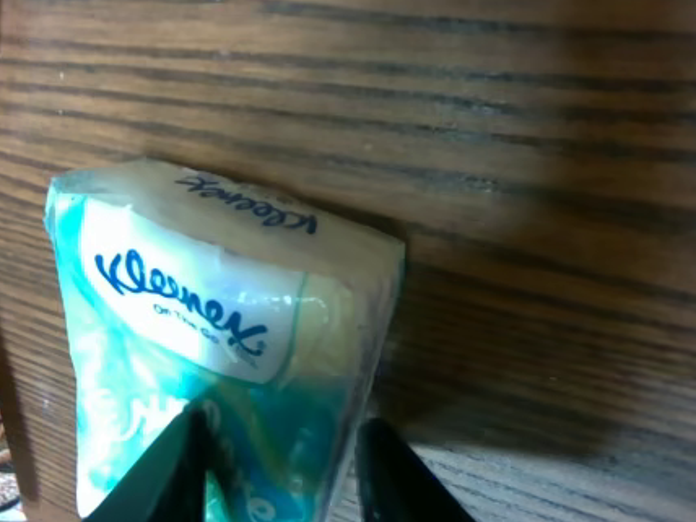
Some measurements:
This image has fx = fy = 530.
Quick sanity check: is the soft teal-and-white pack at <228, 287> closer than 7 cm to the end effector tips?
yes

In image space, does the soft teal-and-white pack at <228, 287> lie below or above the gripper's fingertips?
above

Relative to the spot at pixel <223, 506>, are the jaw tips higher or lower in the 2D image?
higher

